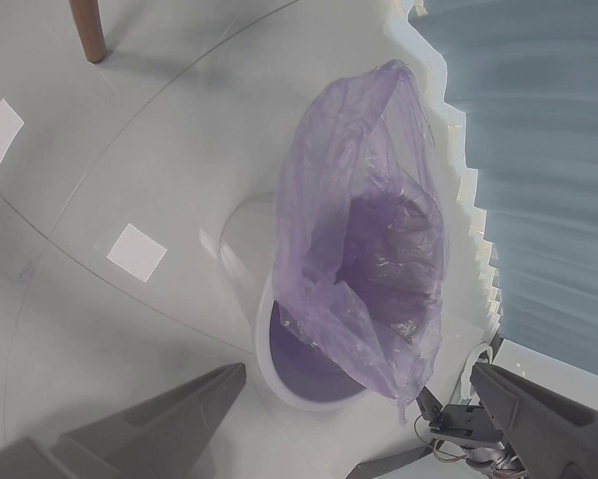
Looking through the camera, the spot at pixel x=441, y=432 is about 20.6 centimeters away.
From the camera's viewpoint, the closer of the spot at pixel x=483, y=135 and the spot at pixel x=142, y=306 is the spot at pixel x=142, y=306.
The estimated depth of the spot at pixel x=567, y=198 from the camera is 39.9 centimeters.
The distance from the spot at pixel x=535, y=322 to the spot at pixel x=463, y=433 is 133.0 centimeters.
The distance from the camera to the spot at pixel x=511, y=95 is 35.0 centimeters.
A straight line from the spot at pixel x=142, y=306 to the spot at pixel x=483, y=135 would be 85.2 centimeters long.
The vector from the spot at pixel x=511, y=95 to the spot at pixel x=567, y=198 has a length of 34.8 centimeters.
The spot at pixel x=535, y=322 has a depth from the camera of 87.2 centimeters.
